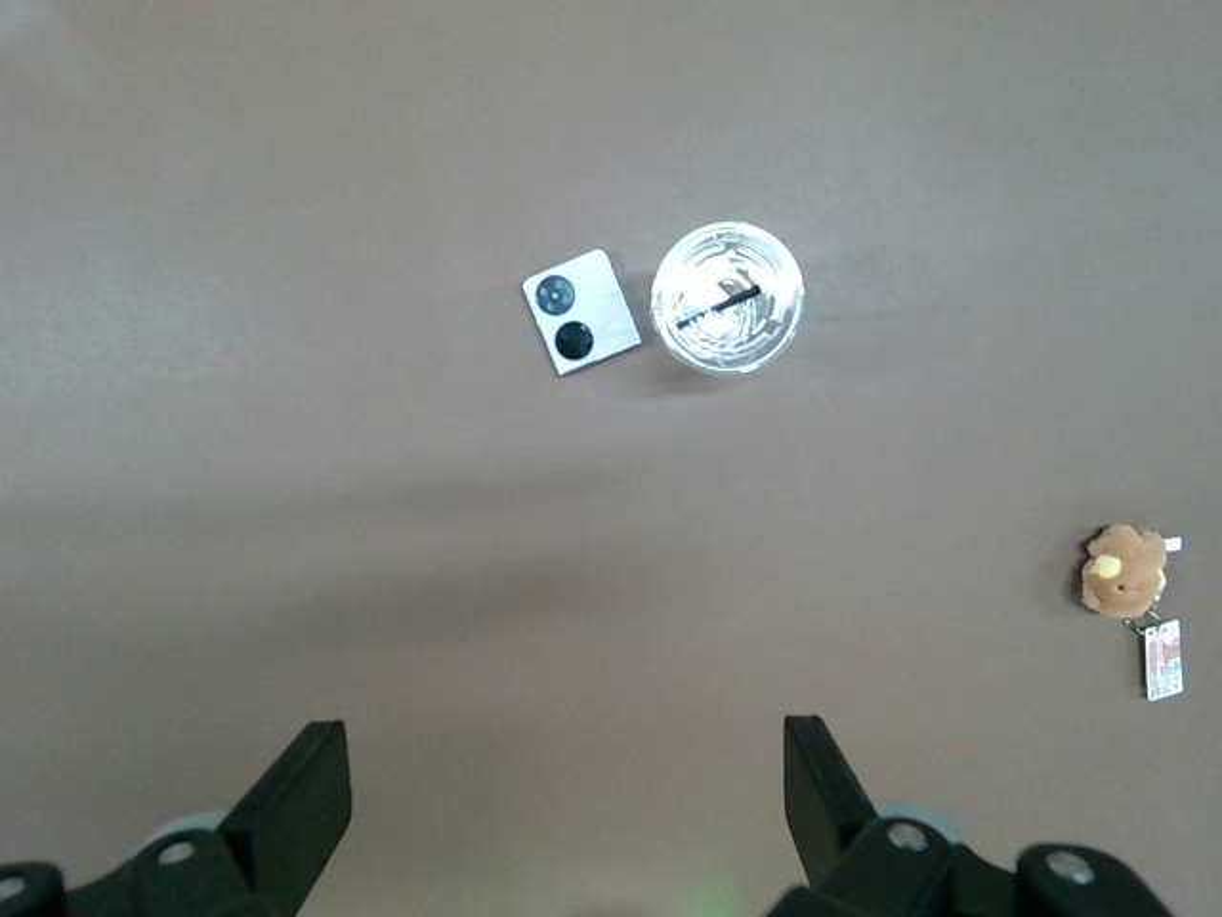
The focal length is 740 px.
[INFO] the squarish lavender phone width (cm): 7.5
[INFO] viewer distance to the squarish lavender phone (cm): 61.7
